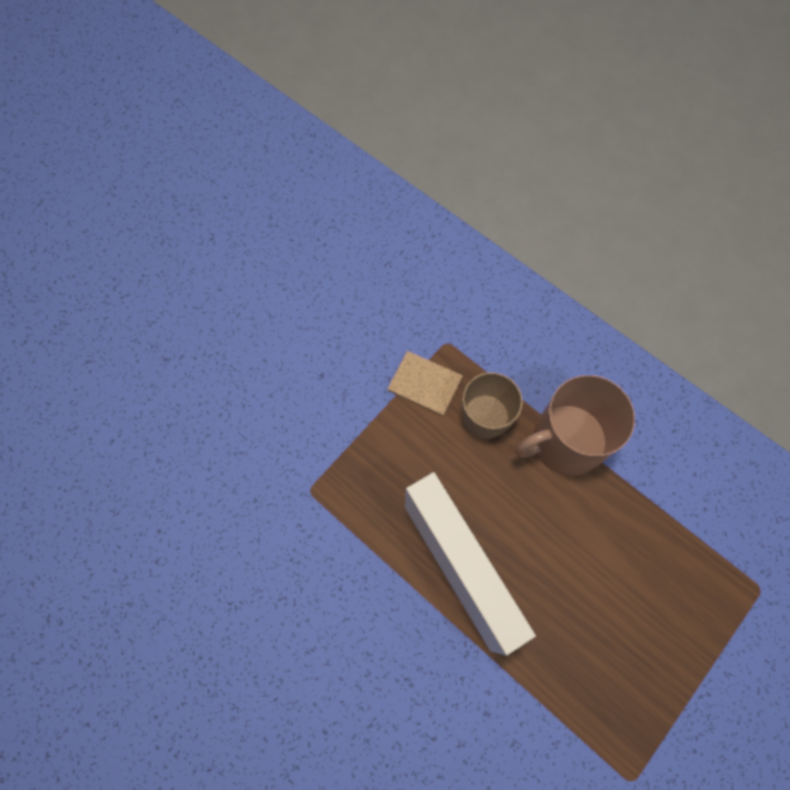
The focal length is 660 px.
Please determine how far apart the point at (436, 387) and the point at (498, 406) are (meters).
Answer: 0.071
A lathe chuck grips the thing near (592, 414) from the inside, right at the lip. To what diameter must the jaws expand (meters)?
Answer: 0.078
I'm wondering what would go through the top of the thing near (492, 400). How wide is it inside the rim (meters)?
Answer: 0.057
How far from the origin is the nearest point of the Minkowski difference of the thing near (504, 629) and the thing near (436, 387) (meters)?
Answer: 0.085
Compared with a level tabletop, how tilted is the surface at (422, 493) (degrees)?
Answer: 0
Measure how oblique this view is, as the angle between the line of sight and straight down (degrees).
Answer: 19
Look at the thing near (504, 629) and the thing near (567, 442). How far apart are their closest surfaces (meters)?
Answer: 0.089
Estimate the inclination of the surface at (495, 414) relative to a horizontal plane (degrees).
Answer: 0
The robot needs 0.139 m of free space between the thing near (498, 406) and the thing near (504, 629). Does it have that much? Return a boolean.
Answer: False
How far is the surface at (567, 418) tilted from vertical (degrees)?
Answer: 90
